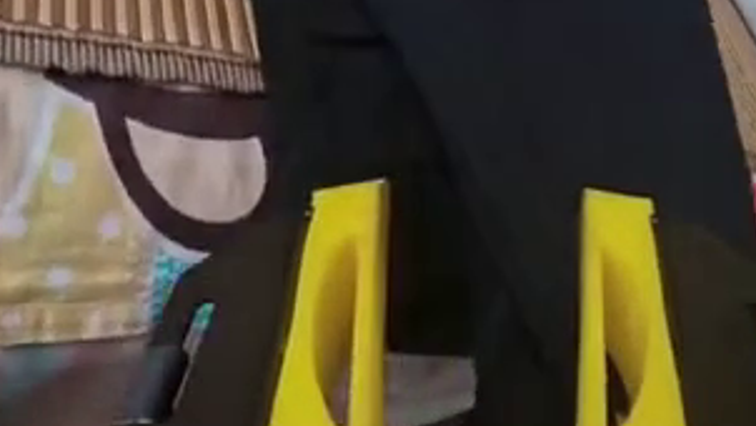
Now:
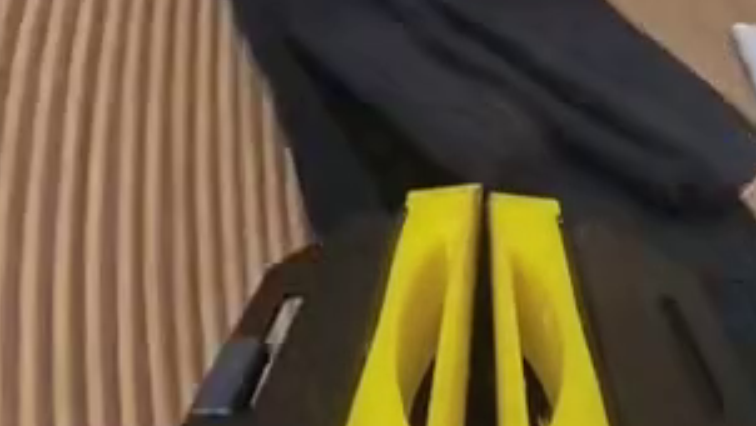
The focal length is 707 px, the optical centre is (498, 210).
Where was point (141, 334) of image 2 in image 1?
out of view
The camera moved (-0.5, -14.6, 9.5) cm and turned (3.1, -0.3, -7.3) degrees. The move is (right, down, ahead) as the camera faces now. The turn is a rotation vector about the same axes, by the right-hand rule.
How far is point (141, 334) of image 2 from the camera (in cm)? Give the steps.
Match in image 1: out of view, so can't triangulate
Depth ≈ 17.6 cm
